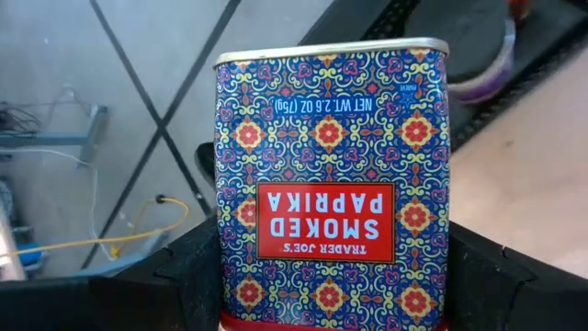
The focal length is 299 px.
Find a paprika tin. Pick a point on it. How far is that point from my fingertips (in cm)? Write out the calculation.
Where the fingertips would meet: pixel (323, 220), depth ≈ 11.0 cm
Paprika tin: pixel (333, 184), depth ≈ 7.8 cm
Ahead = object depth − fingertip depth = 7.8 − 11.0 = -3.2 cm
Right of the fingertips ≈ -0.1 cm
Down from the fingertips ≈ -1.5 cm
Straight-line distance = √(ahead² + right² + down²) = √((-3.2)² + (-0.1)² + (-1.5)²) = 3.5 cm
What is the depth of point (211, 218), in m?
0.096
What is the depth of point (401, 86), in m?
0.074
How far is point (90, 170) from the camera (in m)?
2.574
